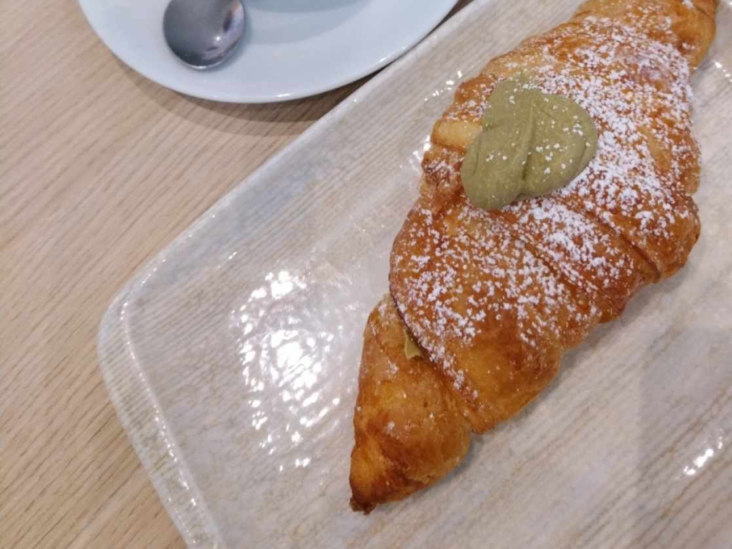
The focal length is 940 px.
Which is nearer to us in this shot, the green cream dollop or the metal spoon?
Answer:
green cream dollop
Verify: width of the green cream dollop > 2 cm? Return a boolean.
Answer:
True
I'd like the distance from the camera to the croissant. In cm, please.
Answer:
26.0
